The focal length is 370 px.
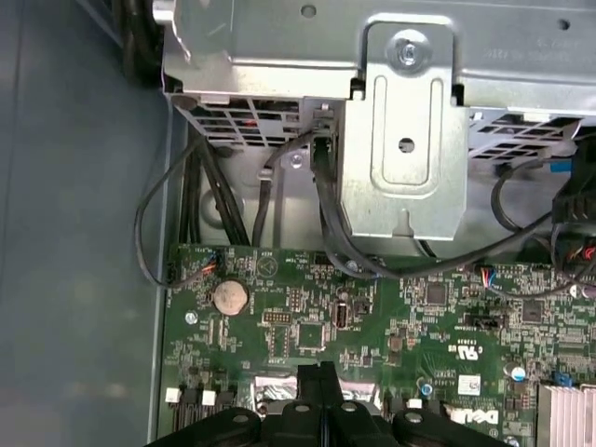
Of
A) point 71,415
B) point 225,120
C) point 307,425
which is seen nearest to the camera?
point 307,425

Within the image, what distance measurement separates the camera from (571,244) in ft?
0.72

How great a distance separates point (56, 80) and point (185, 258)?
0.12 metres

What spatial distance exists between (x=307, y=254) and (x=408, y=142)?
100 millimetres

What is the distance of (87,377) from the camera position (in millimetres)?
147

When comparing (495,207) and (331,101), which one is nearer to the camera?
(331,101)

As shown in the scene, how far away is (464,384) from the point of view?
0.22 m

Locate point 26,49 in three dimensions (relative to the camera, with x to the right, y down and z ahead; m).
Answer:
(-0.078, -0.052, 0.106)

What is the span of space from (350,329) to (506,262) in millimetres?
103

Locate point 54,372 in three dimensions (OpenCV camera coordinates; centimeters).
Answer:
(-8.4, 5.0, 12.6)

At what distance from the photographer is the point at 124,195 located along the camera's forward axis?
6.70 inches

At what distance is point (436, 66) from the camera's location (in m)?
0.14

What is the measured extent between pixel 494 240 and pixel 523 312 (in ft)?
0.15

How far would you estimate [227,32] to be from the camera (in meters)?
0.14

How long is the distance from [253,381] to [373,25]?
0.642 feet

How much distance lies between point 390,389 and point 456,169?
142 mm

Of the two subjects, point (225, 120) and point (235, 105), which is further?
point (225, 120)

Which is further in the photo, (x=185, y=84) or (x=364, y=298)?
(x=364, y=298)

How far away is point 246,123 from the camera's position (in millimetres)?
185

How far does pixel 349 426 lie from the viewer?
0.09 meters

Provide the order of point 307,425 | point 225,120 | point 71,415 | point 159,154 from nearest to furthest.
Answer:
point 307,425
point 71,415
point 225,120
point 159,154

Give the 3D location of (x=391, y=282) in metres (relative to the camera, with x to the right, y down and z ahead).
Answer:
(0.057, 0.033, 0.222)

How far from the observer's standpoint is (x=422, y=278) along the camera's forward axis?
22.2cm
